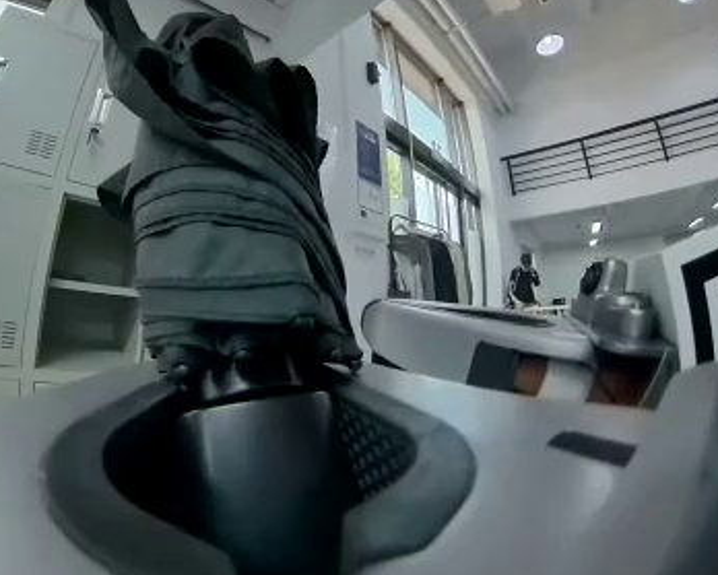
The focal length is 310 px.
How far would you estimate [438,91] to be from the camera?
15.771 ft

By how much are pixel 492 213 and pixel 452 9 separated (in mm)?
3355

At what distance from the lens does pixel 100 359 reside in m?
0.673

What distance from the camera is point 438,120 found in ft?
14.843

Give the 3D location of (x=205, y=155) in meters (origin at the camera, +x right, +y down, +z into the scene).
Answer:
(-0.044, -0.038, 0.078)

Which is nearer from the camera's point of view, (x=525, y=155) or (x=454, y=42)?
(x=454, y=42)

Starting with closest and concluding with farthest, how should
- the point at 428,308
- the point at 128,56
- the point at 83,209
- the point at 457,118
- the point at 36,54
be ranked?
1. the point at 128,56
2. the point at 428,308
3. the point at 36,54
4. the point at 83,209
5. the point at 457,118

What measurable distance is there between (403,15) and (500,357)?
16.350 feet

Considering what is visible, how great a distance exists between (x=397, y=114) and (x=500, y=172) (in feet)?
12.113

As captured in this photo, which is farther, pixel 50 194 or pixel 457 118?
pixel 457 118

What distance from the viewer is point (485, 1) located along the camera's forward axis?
3777 millimetres

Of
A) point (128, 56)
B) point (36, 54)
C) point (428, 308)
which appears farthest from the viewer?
point (36, 54)

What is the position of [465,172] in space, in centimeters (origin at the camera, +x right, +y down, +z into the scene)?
(188.3, -185.3, 521.4)

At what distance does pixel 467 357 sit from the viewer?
5.44 inches

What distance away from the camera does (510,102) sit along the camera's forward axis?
6.018 meters

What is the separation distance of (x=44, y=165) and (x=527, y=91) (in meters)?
7.817

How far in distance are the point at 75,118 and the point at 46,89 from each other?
10.9 centimetres

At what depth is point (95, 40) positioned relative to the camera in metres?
0.438

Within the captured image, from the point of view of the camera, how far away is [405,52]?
393.0 centimetres

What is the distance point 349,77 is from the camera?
2.103 metres

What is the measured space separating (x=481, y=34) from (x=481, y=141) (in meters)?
1.938

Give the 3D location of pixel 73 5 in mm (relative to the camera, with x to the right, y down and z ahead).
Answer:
(-1091, -1124, 546)

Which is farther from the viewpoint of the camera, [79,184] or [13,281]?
[79,184]
